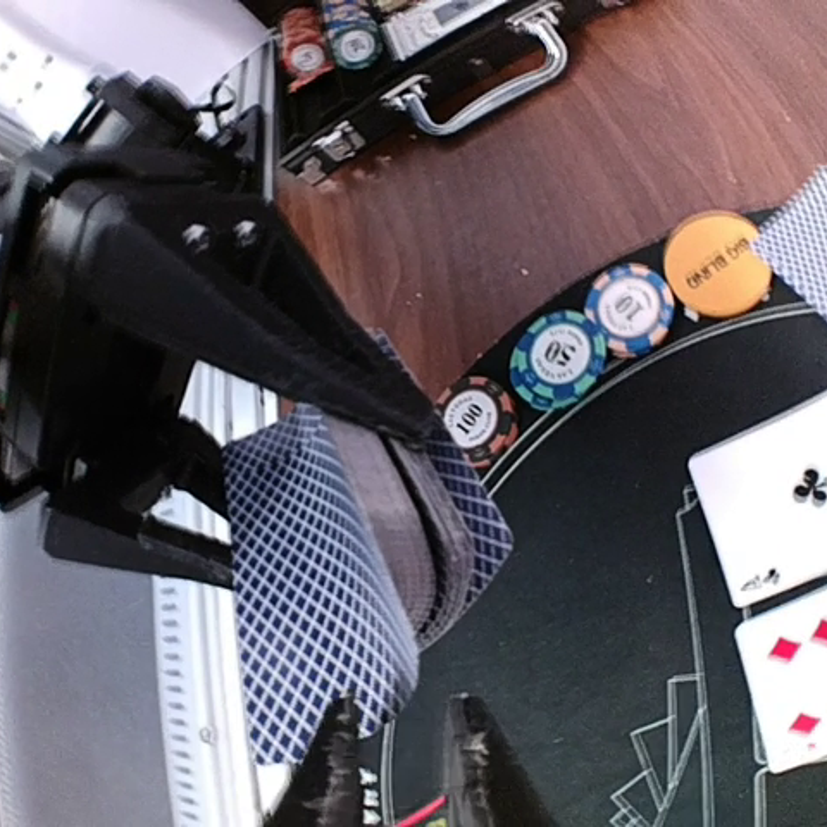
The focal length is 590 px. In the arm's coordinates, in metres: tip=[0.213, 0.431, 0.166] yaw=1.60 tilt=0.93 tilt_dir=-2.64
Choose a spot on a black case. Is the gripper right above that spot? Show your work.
Black case: at (340, 112)
Where the gripper would land: (405, 722)
Error right in the image ≈ -0.106 m
Error up in the image ≈ 0.321 m
Image right, in the arm's axes = (cos(yaw), sin(yaw)) = (cos(1.60), sin(1.60)) = (-0.029, 1.000)
Image up, in the arm's axes = (-sin(yaw), cos(yaw)) = (-1.000, -0.029)
Move = error right · image right + error up · image up = -0.106 · (-0.029, 1.000) + 0.321 · (-1.000, -0.029) = (-0.318, -0.115) m
New position = tip + move = (0.213, 0.431) + (-0.318, -0.115) = (-0.105, 0.316) m
Distance to move = √((-0.318)² + (-0.115)²) = 0.338 m
Lined up (within 0.02 m)? 0.338 ≥ 0.02, so no
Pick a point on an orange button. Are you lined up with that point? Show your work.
Orange button: at (715, 271)
Where the gripper would land: (405, 722)
Error right in the image ≈ 0.073 m
Error up in the image ≈ 0.150 m
Image right, in the arm's axes = (cos(yaw), sin(yaw)) = (cos(1.60), sin(1.60)) = (-0.029, 1.000)
Image up, in the arm's axes = (-sin(yaw), cos(yaw)) = (-1.000, -0.029)
Move = error right · image right + error up · image up = 0.073 · (-0.029, 1.000) + 0.150 · (-1.000, -0.029) = (-0.152, 0.069) m
New position = tip + move = (0.213, 0.431) + (-0.152, 0.069) = (0.061, 0.500) m
Distance to move = √((-0.152)² + 0.069²) = 0.167 m
Lined up (within 0.02 m)? 0.167 ≥ 0.02, so no
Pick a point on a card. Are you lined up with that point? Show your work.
Card: at (814, 490)
Where the gripper would land: (405, 722)
Error right in the image ≈ 0.092 m
Error up in the image ≈ 0.052 m
Image right, in the arm's axes = (cos(yaw), sin(yaw)) = (cos(1.60), sin(1.60)) = (-0.029, 1.000)
Image up, in the arm's axes = (-sin(yaw), cos(yaw)) = (-1.000, -0.029)
Move = error right · image right + error up · image up = 0.092 · (-0.029, 1.000) + 0.052 · (-1.000, -0.029) = (-0.055, 0.090) m
New position = tip + move = (0.213, 0.431) + (-0.055, 0.090) = (0.158, 0.521) m
Distance to move = √((-0.055)² + 0.090²) = 0.105 m
Lined up (within 0.02 m)? 0.105 ≥ 0.02, so no
